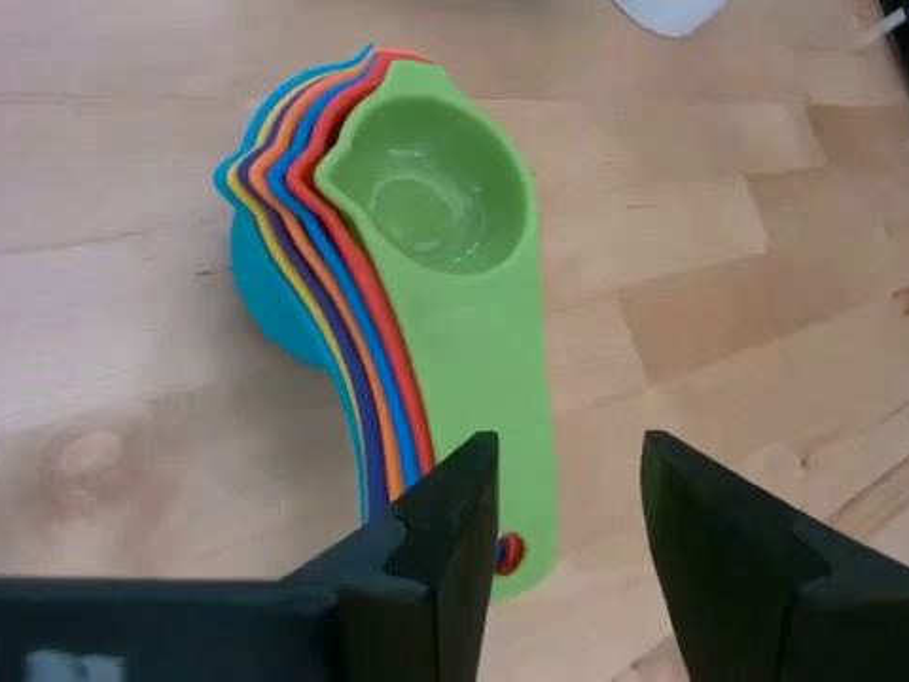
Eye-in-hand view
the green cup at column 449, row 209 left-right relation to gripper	left
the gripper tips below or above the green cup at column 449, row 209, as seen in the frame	below
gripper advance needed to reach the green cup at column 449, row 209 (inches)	3.2
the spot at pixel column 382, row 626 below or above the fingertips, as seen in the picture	below
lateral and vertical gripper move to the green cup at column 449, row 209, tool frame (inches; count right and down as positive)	[-1.1, -1.3]
